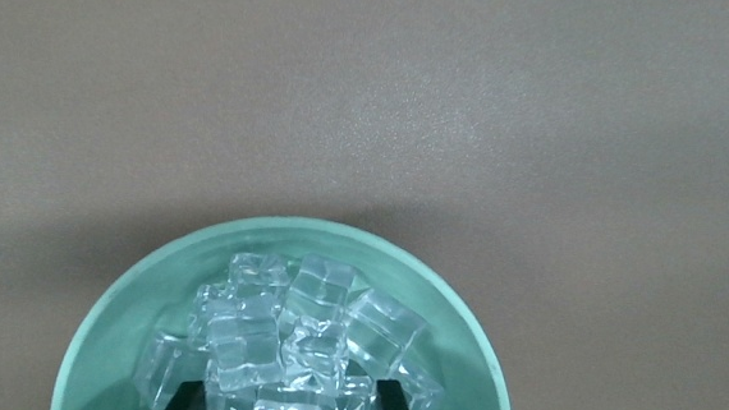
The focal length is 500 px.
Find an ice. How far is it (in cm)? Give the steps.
Location: (384, 326)
Edge pixels: (357, 360), (396, 301)
Size in pixels = √((396 − 357)² + (360 − 301)²) = 71 px
Real size ≈ 2.4 cm
Distance from the camera = focal length × real size / size in pixels = 500 × 2.4 / 71 = 16.9 cm
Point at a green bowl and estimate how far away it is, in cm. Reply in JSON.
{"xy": [94, 409], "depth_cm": 15.4}
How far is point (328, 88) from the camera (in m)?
0.187
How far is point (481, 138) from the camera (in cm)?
18.9
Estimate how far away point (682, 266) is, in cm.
19.4
